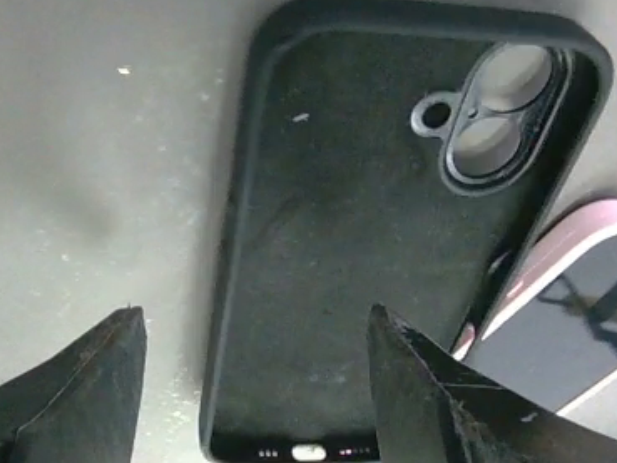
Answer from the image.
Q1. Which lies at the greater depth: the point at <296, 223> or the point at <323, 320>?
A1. Of the point at <296, 223> and the point at <323, 320>, the more remote from the camera is the point at <323, 320>.

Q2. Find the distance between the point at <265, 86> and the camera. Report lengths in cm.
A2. Looking through the camera, the point at <265, 86> is about 13.0cm away.

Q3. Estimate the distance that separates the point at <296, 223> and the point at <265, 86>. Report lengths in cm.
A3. The vector from the point at <296, 223> to the point at <265, 86> has a length of 3.9cm.

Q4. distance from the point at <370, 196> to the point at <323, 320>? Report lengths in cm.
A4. The point at <370, 196> and the point at <323, 320> sit about 4.4cm from each other.

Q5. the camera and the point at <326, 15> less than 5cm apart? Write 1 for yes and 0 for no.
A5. 0

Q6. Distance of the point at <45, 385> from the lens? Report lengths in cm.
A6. From the lens, the point at <45, 385> is about 9.3cm away.

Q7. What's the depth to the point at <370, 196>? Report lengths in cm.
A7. From the viewpoint of this photo, the point at <370, 196> is 15.7cm away.

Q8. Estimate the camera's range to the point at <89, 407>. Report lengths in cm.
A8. The estimated depth of the point at <89, 407> from the camera is 9.8cm.

